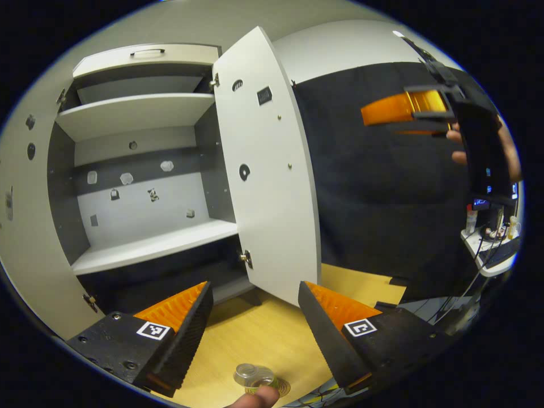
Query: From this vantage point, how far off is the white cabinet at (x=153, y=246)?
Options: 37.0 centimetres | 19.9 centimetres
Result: 37.0 centimetres
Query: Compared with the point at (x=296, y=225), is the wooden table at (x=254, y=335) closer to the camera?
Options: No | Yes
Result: No
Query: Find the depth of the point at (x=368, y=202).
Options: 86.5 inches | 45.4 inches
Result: 45.4 inches
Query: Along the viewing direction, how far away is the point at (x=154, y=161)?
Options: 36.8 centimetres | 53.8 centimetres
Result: 53.8 centimetres
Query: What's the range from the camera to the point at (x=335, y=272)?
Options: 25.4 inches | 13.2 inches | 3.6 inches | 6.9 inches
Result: 25.4 inches
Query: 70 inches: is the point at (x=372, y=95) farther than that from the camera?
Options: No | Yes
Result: No
